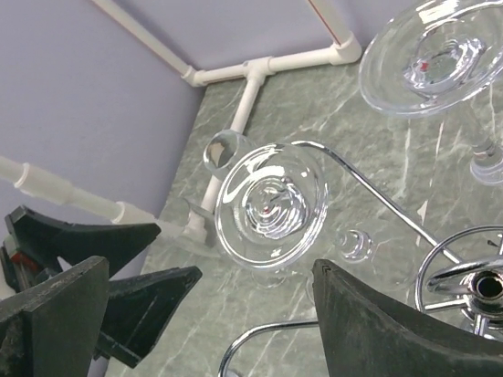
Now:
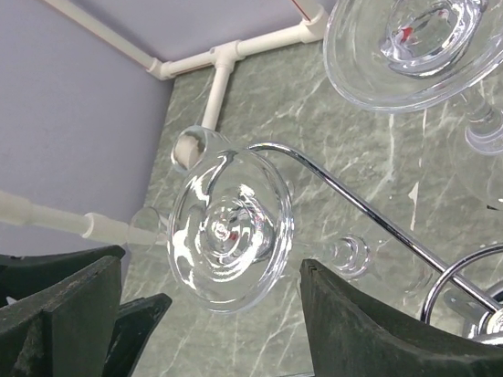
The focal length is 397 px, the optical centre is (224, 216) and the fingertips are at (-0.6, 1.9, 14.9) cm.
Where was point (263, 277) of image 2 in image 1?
[296, 244]
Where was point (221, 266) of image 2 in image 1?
[262, 233]
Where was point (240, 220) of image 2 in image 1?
[280, 199]
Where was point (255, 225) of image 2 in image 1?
[293, 205]
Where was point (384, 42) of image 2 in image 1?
[406, 69]
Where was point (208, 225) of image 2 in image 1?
[253, 201]
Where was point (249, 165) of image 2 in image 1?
[293, 155]
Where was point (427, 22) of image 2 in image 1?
[441, 61]
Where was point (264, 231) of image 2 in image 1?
[300, 211]
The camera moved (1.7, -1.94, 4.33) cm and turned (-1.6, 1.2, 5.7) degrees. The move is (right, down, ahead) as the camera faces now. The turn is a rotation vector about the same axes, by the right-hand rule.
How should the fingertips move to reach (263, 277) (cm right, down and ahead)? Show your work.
Match in image 1: (296, 244)
Lens distortion: small
With the camera's turn undone = (296, 244) rotated by (1.6, -1.2, -5.7) degrees = (289, 226)
Parallax in y = 226 − 277 = -51 px
Pixels from centre = 226 − 216 = 10 px
Depth = (focal length × move down − pixels from centre × move ahead) ÷ parallax = (397 × (-1.94) − 10 × 4.33) ÷ (-51) = (-770.18 − 43.3) ÷ (-51) = -813.48 ÷ (-51) = 16.0 cm
Right of the camera = (x − centre x) × depth ÷ focal length = (263 − 224) × 16.0 ÷ 397 = 1.6 cm
Down from the camera = (y − centre y) × depth ÷ focal length = (277 − 216) × 16.0 ÷ 397 = 2.5 cm
From the fingertips = (right, down, depth) − fingertips = (1.6, 2.5, 16.0) − (-0.6, 1.9, 14.9) = (2.2, 0.6, 1.1) cm
Would the fingertips close on that exact spot? maybe
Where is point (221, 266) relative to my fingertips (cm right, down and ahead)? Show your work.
Match in image 1: (262, 233)
Lens distortion: small
With the camera's turn undone = (262, 233) rotated by (1.6, -1.2, -5.7) degrees = (255, 218)
Parallax in y = 218 − 266 = -48 px
Pixels from centre = 218 − 216 = 2 px
Depth = (focal length × move down − pixels from centre × move ahead) ÷ parallax = (397 × (-1.94) − 2 × 4.33) ÷ (-48) = (-770.18 − 8.66) ÷ (-48) = -778.84 ÷ (-48) = 16.2 cm
Right of the camera = (x − centre x) × depth ÷ focal length = (221 − 224) × 16.2 ÷ 397 = -0.1 cm
Down from the camera = (y − centre y) × depth ÷ focal length = (266 − 216) × 16.2 ÷ 397 = 2.0 cm
From the fingertips = (right, down, depth) − fingertips = (-0.1, 2.0, 16.2) − (-0.6, 1.9, 14.9) = (0.5, 0.1, 1.3) cm
Would the fingertips close on that exact spot? maybe
